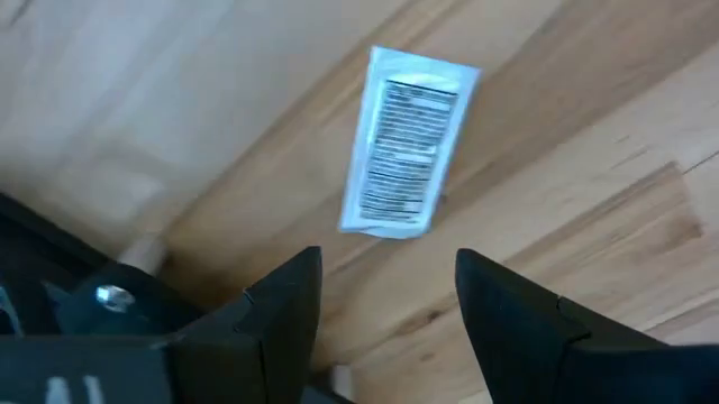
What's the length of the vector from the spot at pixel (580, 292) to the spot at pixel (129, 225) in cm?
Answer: 18.0
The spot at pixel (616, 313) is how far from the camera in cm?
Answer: 16.7
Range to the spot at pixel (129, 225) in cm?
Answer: 12.2
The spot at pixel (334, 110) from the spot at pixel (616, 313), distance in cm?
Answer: 16.0
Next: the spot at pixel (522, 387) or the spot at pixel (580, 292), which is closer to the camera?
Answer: spot at pixel (522, 387)
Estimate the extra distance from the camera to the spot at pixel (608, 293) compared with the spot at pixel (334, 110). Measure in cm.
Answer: 5.1
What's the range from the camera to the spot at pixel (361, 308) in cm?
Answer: 15.1
